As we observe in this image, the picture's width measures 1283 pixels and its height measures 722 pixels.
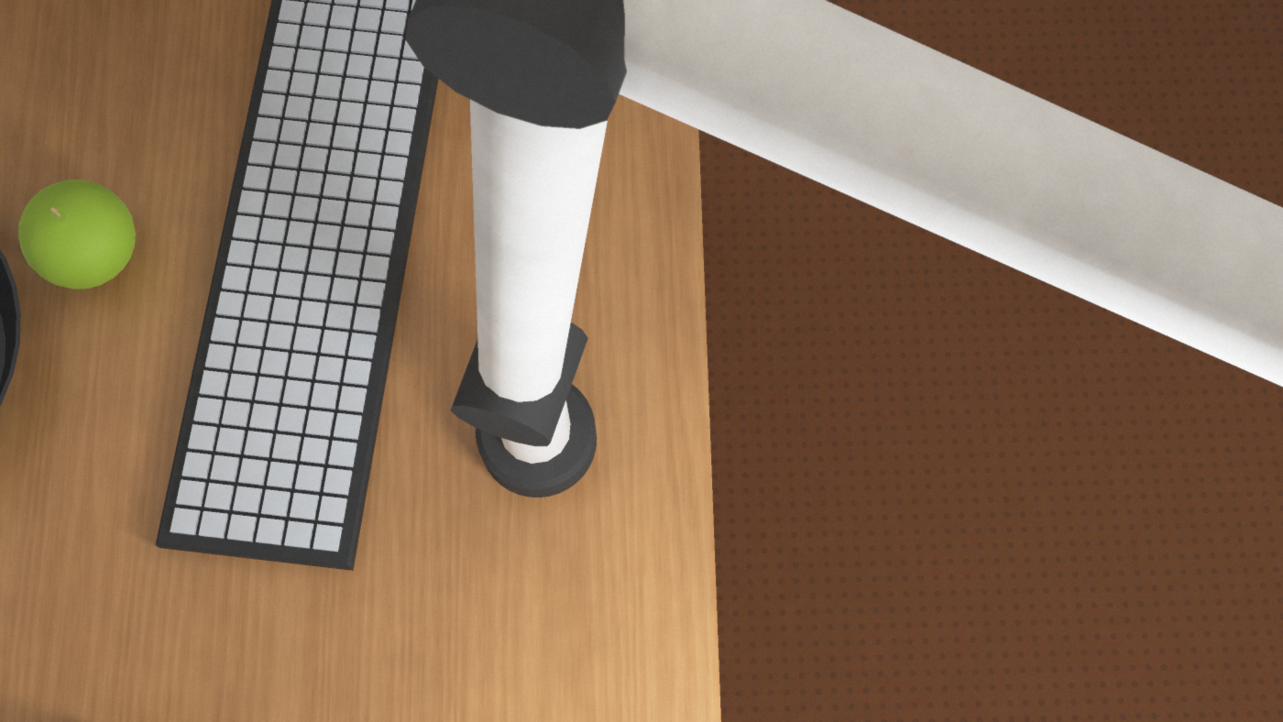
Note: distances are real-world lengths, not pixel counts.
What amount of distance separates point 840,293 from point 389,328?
915 mm

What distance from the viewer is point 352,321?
3.309ft

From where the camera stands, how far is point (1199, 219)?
0.404 m

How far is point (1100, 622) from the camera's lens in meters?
1.702

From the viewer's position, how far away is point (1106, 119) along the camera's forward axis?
188.8 centimetres

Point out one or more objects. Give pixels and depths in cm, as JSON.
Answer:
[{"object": "keyboard", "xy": [304, 290], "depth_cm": 101.2}]

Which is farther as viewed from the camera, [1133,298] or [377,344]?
[377,344]

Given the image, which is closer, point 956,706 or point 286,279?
point 286,279

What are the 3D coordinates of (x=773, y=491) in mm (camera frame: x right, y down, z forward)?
(156, 155, 1747)

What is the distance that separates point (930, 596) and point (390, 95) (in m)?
0.955

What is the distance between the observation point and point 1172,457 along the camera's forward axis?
1759mm

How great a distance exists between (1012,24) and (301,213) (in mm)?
1203

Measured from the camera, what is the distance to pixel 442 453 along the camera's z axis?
39.21 inches

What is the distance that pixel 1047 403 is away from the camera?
177.8cm

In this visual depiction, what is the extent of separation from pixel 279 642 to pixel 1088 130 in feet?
2.310

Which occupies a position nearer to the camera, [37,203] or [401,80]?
[37,203]

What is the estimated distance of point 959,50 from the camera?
75.43 inches

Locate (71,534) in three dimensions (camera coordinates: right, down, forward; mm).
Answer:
(-380, 116, 980)
